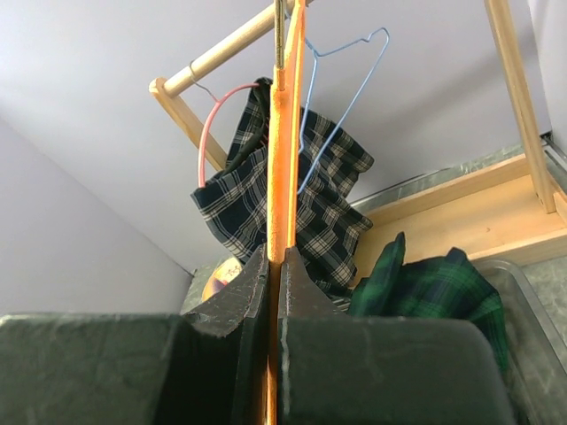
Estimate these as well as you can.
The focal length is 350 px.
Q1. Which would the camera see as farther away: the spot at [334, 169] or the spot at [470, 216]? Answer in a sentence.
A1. My answer is the spot at [334, 169].

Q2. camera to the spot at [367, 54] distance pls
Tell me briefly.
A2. Approximately 77.1 centimetres.

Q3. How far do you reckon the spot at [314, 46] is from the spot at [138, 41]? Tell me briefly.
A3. Roughly 39.6 centimetres.

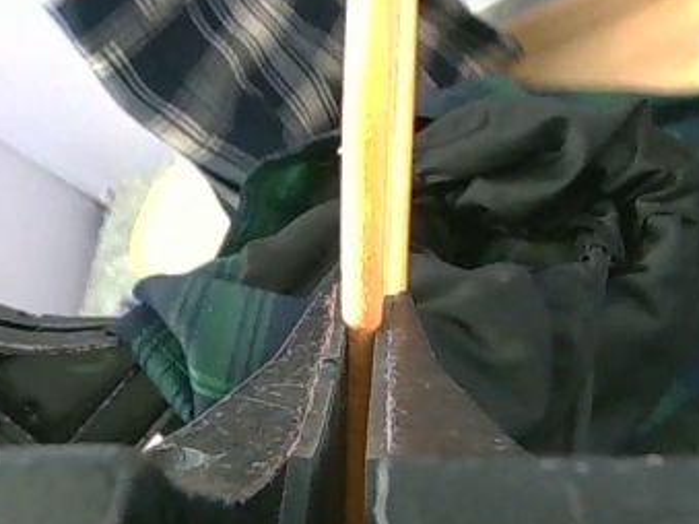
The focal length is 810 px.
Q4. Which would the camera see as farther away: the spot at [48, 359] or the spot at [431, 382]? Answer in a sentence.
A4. My answer is the spot at [48, 359].

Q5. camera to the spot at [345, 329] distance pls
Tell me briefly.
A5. Approximately 12.0 centimetres.

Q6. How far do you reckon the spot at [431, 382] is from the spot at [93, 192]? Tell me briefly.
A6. Roughly 124.6 centimetres.

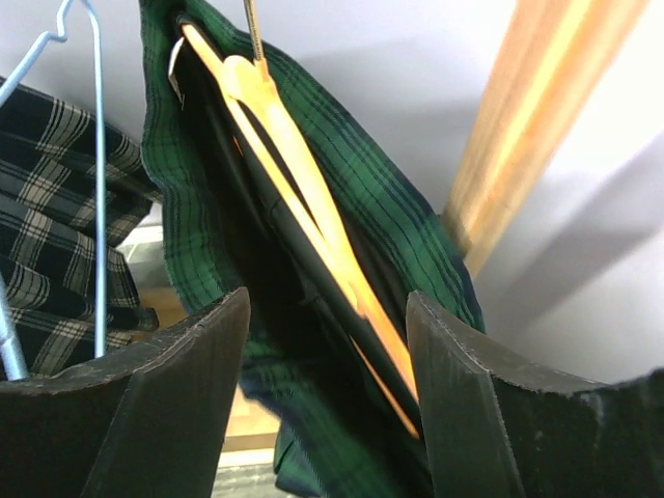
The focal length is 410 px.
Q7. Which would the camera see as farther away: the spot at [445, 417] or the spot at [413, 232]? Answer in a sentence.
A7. My answer is the spot at [413, 232].

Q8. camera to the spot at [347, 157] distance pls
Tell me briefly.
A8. Approximately 26.6 centimetres.

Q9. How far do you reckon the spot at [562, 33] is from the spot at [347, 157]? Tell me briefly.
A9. Roughly 15.6 centimetres.

